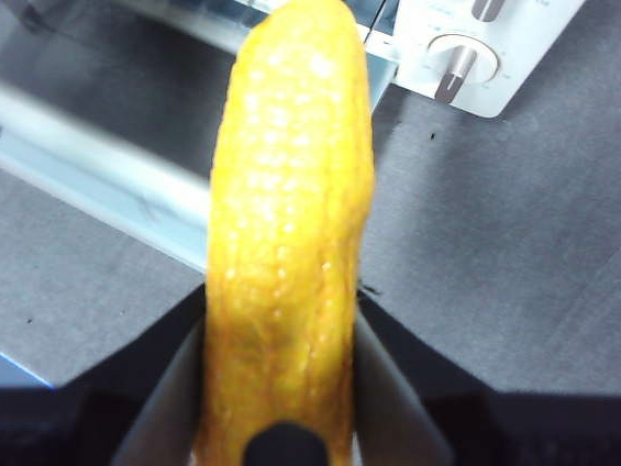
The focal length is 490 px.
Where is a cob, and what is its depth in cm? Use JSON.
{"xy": [291, 224], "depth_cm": 9.2}
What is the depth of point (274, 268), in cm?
9.1
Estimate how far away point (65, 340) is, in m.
0.319
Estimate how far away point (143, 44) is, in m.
0.369
